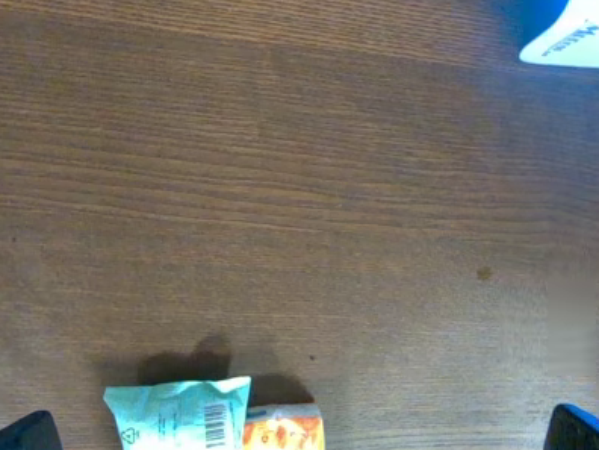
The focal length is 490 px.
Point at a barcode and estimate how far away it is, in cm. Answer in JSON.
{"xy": [217, 411], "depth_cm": 27.7}
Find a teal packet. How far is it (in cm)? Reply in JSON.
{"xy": [179, 420], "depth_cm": 27.2}
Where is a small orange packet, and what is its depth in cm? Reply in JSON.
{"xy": [283, 440], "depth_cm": 28.8}
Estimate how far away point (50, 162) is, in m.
0.27
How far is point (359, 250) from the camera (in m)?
0.30
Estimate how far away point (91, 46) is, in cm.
26.6
